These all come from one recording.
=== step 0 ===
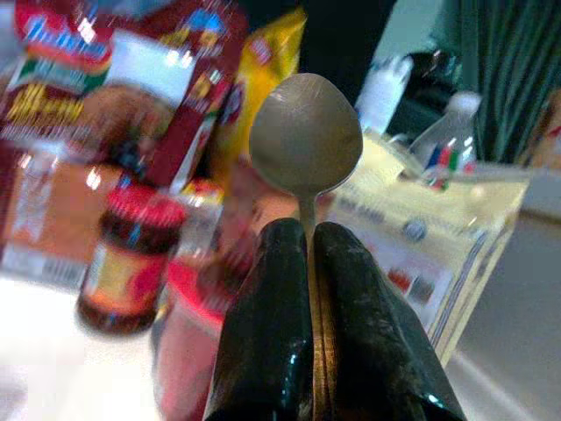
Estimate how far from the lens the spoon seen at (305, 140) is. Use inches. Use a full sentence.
The spoon seen at (305, 140) appears at a camera distance of 5.1 inches.
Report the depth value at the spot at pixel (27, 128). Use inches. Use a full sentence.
The spot at pixel (27, 128) sits 10.4 inches from the camera.
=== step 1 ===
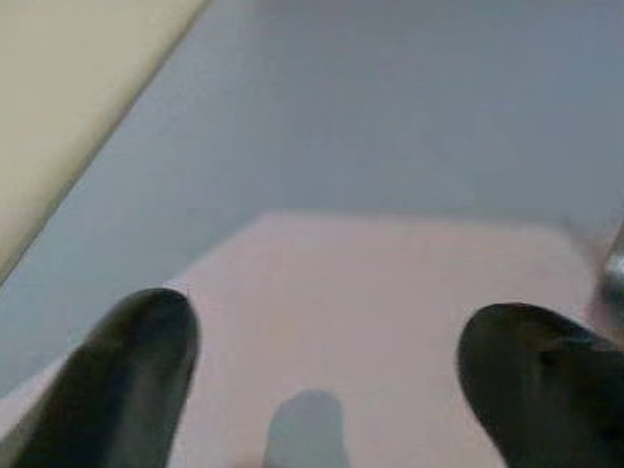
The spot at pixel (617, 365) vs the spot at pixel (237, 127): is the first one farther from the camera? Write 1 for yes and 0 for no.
0
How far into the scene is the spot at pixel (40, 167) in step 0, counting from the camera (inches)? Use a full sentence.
Seen from the camera, the spot at pixel (40, 167) in step 0 lies at a depth of 10.5 inches.
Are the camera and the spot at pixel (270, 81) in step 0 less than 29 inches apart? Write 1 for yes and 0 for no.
1
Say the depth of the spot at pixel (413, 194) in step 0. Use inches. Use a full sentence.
The depth of the spot at pixel (413, 194) in step 0 is 11.5 inches.
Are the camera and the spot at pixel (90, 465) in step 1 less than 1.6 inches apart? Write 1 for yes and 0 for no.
0
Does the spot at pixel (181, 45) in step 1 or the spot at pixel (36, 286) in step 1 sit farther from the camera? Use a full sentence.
Between the spot at pixel (181, 45) in step 1 and the spot at pixel (36, 286) in step 1, the more distant from the lens is the spot at pixel (181, 45) in step 1.
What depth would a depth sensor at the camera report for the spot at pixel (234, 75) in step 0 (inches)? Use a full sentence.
The depth at the spot at pixel (234, 75) in step 0 is 11.9 inches.
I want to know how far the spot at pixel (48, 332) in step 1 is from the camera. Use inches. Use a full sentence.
The photo places the spot at pixel (48, 332) in step 1 at a depth of 6.7 inches.
